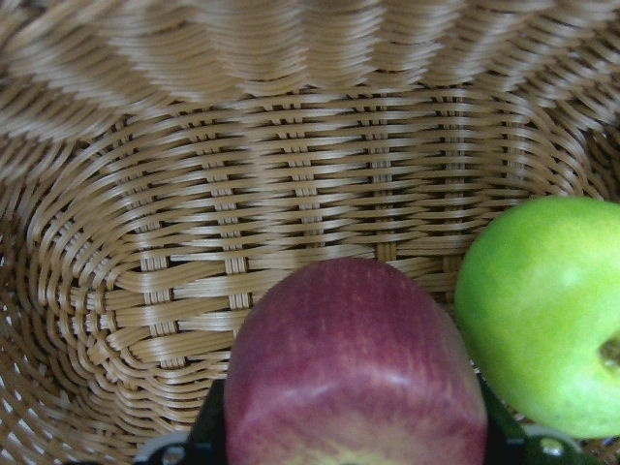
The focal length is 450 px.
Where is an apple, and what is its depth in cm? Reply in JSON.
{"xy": [352, 372], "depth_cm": 11.3}
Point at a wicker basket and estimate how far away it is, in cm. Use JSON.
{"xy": [199, 149], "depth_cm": 17.4}
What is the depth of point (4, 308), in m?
0.18
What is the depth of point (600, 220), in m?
0.15
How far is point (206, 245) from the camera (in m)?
0.18
